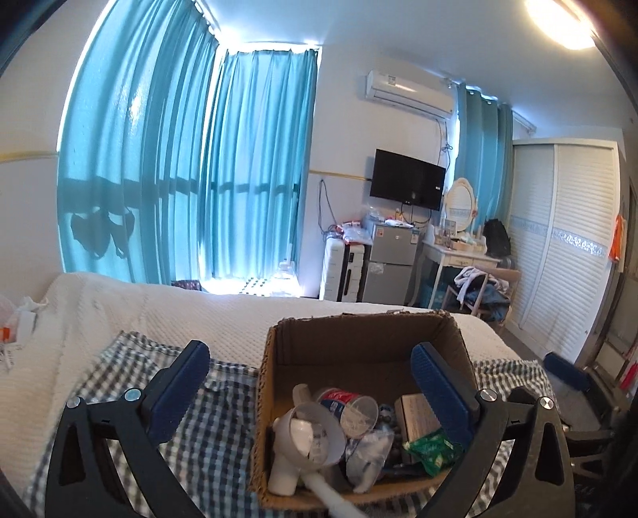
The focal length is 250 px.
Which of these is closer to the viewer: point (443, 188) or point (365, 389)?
point (365, 389)
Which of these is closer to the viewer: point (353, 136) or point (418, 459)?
point (418, 459)
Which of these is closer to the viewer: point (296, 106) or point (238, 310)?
point (238, 310)
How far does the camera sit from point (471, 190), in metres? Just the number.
1.88
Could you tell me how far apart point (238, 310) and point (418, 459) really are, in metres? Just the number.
0.47
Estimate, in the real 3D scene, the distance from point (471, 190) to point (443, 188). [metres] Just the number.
0.31
